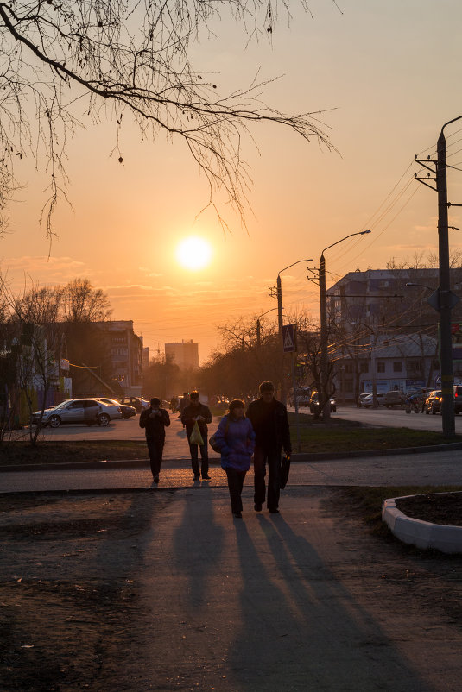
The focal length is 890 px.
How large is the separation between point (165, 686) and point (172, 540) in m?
4.86

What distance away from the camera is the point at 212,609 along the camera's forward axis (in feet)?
20.3

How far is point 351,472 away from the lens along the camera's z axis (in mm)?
17234

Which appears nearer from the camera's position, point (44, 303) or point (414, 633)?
point (414, 633)

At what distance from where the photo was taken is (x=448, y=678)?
450 cm

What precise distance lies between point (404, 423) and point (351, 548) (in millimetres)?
35739

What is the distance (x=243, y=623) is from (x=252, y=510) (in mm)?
5952

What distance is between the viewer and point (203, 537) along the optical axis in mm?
9523

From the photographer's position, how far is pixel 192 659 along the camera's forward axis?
16.3 ft

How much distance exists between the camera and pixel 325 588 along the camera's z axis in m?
6.82

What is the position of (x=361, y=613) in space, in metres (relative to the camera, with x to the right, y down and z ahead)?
(0.87, 1.79, 5.94)

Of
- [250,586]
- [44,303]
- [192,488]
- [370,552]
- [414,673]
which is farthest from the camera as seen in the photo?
[44,303]

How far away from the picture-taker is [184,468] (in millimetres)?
20156

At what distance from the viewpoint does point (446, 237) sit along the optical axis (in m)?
25.8

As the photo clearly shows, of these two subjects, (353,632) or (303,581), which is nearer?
(353,632)

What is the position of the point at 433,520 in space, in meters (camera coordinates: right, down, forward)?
(1.97, 1.70, 8.64)

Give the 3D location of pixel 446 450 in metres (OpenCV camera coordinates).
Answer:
(5.58, 2.71, 22.97)

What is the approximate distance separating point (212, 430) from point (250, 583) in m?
32.5

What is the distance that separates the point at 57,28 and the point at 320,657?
4.61m

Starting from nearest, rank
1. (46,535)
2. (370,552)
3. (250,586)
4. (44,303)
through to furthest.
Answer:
1. (250,586)
2. (370,552)
3. (46,535)
4. (44,303)

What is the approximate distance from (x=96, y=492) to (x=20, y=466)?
22.4 ft

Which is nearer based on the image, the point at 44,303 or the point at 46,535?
the point at 46,535

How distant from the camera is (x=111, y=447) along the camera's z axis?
26.7 m
